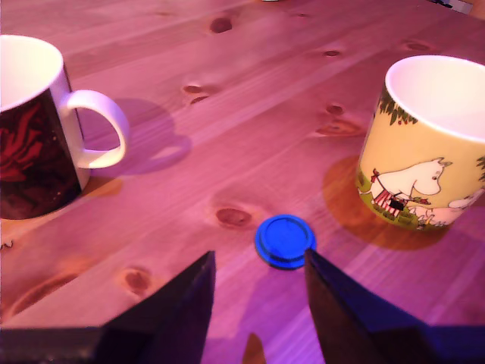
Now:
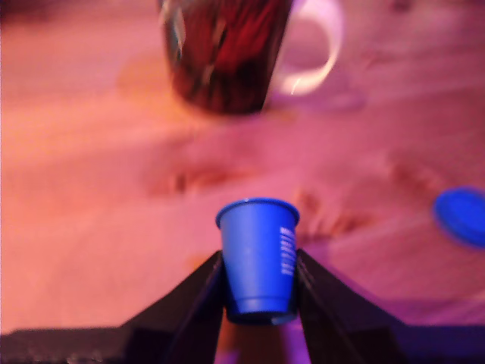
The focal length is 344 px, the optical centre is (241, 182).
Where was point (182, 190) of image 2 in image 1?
[1, 322]
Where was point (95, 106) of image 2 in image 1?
out of view
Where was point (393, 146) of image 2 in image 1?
[217, 189]
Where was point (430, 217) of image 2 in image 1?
[251, 254]
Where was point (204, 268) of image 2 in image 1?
on the gripper
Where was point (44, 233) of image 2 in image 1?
out of view
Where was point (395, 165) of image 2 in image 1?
[219, 210]
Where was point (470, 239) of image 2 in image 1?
[285, 265]
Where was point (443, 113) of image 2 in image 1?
[261, 136]
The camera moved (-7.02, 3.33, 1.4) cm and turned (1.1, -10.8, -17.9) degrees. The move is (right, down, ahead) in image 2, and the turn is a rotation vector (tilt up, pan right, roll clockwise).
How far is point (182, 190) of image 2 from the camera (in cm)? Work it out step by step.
Match in image 1: (1, 322)
Lens distortion: small
Corrected for the turn = (1, 322) rotated by (-1.1, 10.8, 17.9) degrees = (58, 251)
Shift in x = 58 - 182 = -124 px
Pixels from centre = 58 - 241 = -183 px
Depth = (focal length * move right - pixels from centre * move ahead) / shift = (344 * (-7.02) - (-183) * 1.4) / (-124) = (-2414.88 - (-256.2)) / (-124) = -2158.68 / (-124) = 17.4 cm
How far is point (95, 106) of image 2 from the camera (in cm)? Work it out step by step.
Match in image 1: out of view, so can't triangulate
Depth by eye: about 20.7 cm
